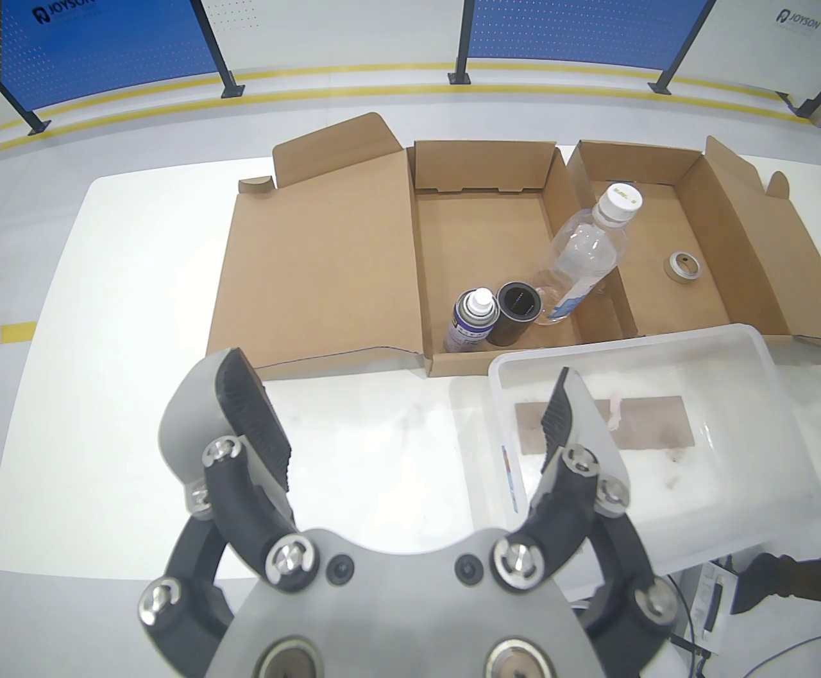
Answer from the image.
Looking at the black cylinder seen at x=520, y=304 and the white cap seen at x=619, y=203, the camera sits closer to the white cap.
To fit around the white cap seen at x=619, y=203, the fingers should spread 0.034 m.
